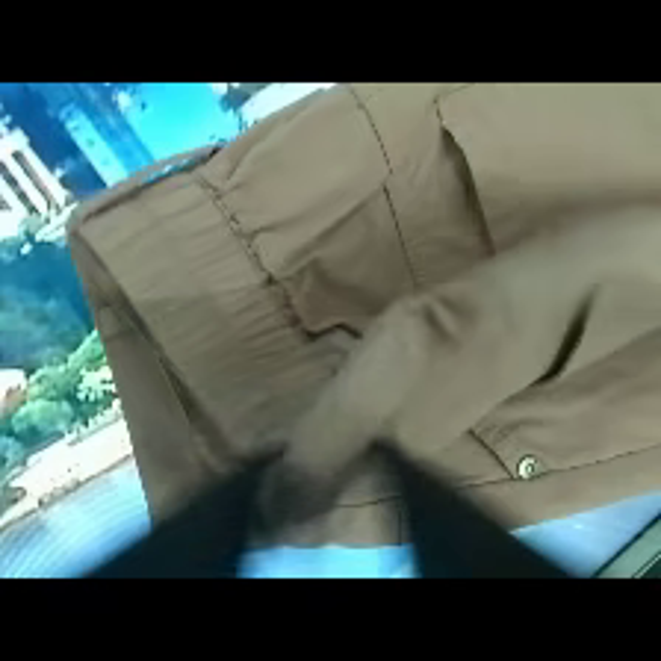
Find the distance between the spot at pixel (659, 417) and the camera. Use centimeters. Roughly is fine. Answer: About 23 centimeters.
